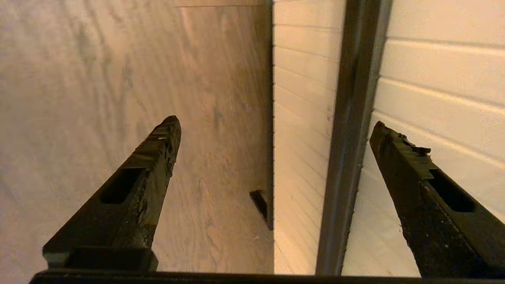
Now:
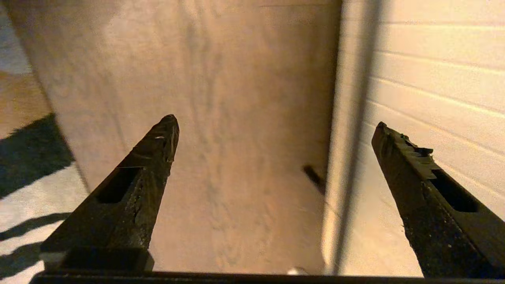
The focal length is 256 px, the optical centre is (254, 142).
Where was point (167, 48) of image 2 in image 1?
[51, 62]
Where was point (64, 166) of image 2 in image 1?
out of view
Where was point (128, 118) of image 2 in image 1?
[6, 153]
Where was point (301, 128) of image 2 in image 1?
[244, 150]
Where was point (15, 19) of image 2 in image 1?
out of view
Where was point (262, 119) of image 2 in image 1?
[194, 143]
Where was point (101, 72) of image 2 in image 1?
out of view
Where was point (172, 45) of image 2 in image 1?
[57, 58]
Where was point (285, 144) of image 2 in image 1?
[225, 169]
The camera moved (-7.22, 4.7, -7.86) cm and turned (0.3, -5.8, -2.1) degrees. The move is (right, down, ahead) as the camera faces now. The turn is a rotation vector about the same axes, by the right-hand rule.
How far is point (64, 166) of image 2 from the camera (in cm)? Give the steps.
Match in image 1: out of view, so can't triangulate
Depth by eye ≈ 44.7 cm
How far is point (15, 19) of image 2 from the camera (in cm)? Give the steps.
Match in image 1: out of view, so can't triangulate
Depth by eye ≈ 34.7 cm
